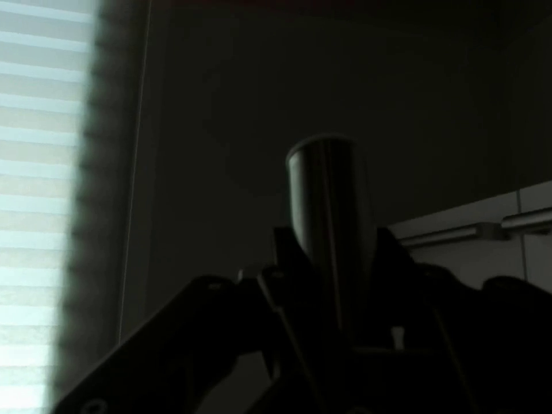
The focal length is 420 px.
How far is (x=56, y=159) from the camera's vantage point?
0.653 m

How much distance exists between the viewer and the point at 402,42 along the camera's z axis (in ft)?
2.662

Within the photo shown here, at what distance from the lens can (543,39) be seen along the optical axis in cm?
75.8

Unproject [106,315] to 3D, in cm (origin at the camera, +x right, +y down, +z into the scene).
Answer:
(-26.4, 16.9, 64.1)

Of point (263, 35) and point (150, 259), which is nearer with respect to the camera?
point (150, 259)

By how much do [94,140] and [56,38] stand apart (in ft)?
0.609

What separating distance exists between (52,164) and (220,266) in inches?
12.29

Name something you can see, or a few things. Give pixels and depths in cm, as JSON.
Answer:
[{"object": "silver salt shaker", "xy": [325, 202], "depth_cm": 14.5}]

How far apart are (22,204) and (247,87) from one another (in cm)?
40.4

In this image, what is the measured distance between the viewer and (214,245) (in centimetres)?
65.3

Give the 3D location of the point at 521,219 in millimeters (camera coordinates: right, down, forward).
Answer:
(202, 11, 362)

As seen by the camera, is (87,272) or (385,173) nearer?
(87,272)

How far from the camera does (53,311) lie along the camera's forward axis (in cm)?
61.9

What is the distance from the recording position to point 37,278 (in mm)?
618

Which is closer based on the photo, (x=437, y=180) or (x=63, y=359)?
(x=63, y=359)

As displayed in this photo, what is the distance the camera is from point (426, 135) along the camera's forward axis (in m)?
0.790

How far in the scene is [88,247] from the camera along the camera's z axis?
0.648 metres

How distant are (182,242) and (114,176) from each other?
16.4cm
